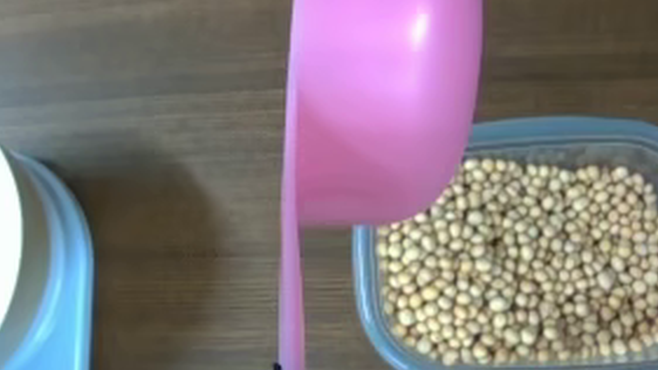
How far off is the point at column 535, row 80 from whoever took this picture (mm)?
431 mm
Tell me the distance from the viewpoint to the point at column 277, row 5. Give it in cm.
46.7 cm
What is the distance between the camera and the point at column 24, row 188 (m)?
0.367 m
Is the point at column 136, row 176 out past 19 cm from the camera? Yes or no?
yes
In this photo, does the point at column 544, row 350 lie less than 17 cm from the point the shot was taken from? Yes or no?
no
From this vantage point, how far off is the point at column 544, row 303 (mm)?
357 mm
